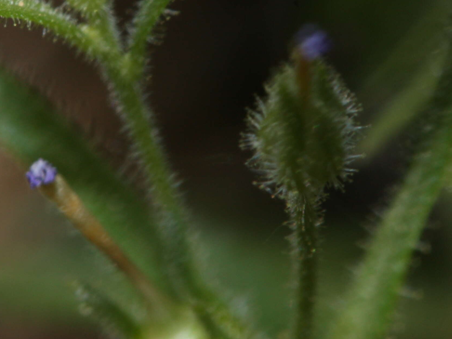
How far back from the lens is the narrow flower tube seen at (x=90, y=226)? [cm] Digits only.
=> 8.3
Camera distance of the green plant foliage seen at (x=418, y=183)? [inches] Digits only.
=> 3.3
